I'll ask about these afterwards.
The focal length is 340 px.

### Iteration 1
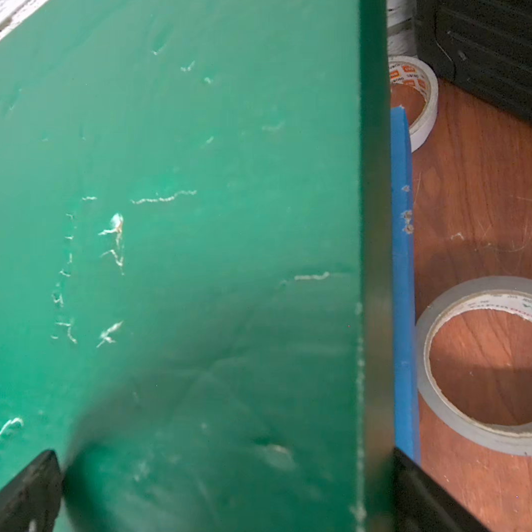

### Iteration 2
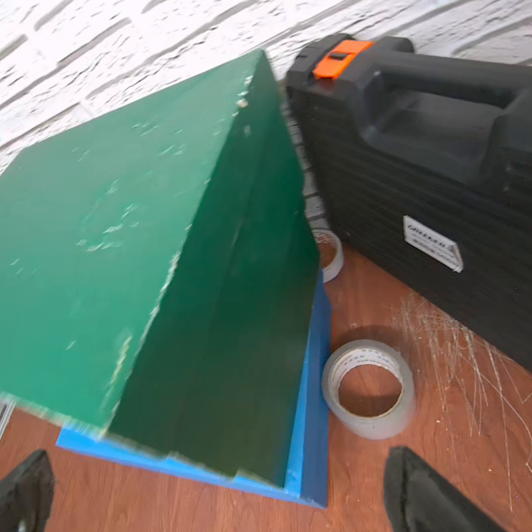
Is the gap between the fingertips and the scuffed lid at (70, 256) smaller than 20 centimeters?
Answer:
Yes.
